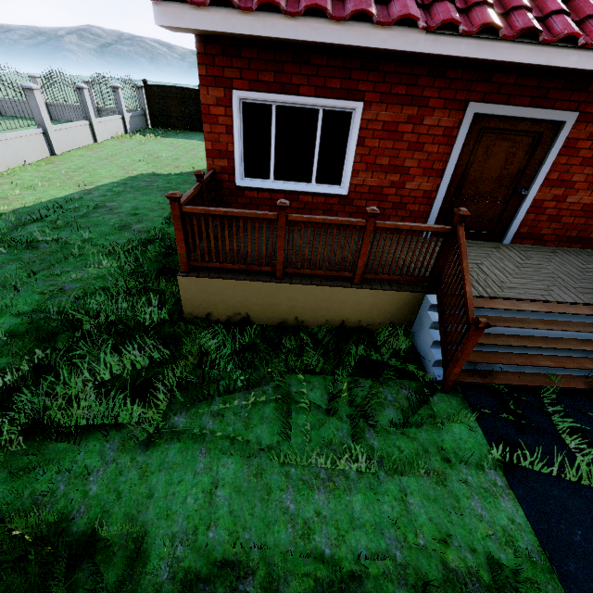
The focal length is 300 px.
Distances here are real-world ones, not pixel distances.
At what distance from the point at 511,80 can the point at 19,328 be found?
7.93m

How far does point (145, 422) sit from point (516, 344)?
465 centimetres

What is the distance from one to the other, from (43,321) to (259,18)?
4.93 metres

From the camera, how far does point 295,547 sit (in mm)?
2393

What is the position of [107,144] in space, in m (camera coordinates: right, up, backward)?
(-9.12, 7.33, -14.27)

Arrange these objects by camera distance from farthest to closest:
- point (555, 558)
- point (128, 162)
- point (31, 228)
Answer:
point (128, 162) > point (31, 228) > point (555, 558)

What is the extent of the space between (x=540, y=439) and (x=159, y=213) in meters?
8.66

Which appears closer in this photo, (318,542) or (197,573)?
(197,573)

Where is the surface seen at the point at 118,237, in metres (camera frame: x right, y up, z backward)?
(-3.92, 1.29, -6.52)

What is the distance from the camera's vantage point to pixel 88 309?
4570mm

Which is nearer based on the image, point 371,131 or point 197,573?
point 197,573

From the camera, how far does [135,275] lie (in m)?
5.33

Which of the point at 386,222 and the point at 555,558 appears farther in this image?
the point at 386,222

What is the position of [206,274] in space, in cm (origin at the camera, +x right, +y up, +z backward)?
(-126, 30, -412)

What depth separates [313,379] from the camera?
3.74 meters

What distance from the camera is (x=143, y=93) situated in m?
18.3

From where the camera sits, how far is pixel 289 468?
9.41 feet

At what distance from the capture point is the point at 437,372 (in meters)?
3.86

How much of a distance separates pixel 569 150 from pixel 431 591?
646 centimetres

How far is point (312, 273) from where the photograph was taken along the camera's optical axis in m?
4.12

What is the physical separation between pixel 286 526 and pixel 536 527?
222 cm

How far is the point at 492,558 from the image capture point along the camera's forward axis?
2434 millimetres

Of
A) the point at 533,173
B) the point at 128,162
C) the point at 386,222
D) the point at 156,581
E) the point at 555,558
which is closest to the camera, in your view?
the point at 156,581
